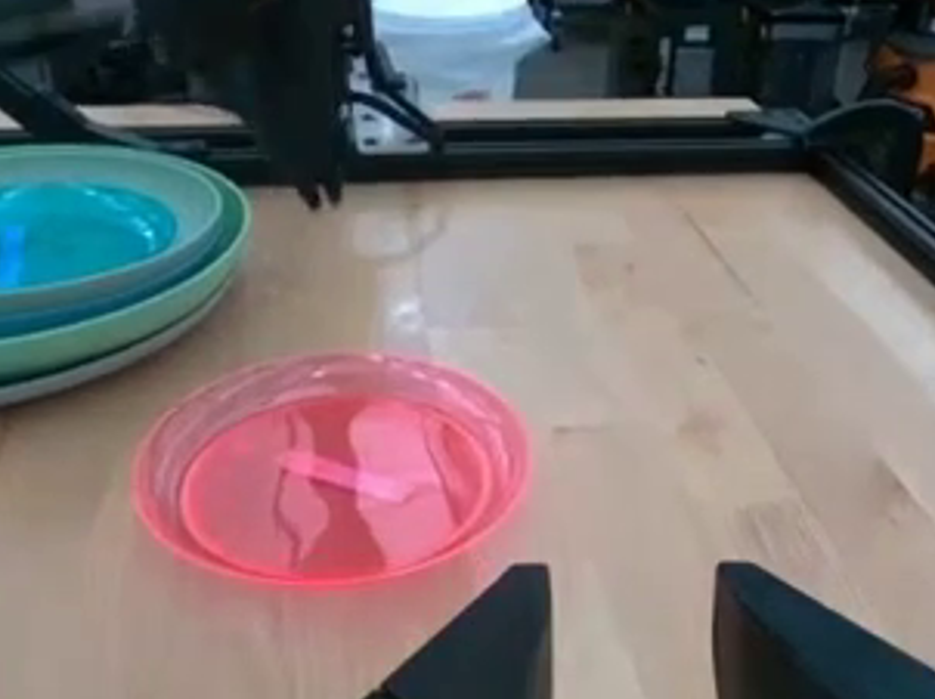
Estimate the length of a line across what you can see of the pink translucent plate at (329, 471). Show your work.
Actual size ~ 16.2 cm
Opposite edges: (134, 468), (527, 468)
Apparent size = 527 - 134 = 393 px
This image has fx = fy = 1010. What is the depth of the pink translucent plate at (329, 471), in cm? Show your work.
Depth = focal length * actual size / apparent size = 1010 * 16.2 / 393 = 41.6 cm
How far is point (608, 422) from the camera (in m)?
0.46
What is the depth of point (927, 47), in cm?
301.1
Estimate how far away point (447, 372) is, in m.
0.48
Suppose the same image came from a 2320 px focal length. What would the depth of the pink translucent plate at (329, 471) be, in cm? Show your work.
Depth = focal length * actual size / apparent size = 2320 * 16.2 / 393 = 95.6 cm
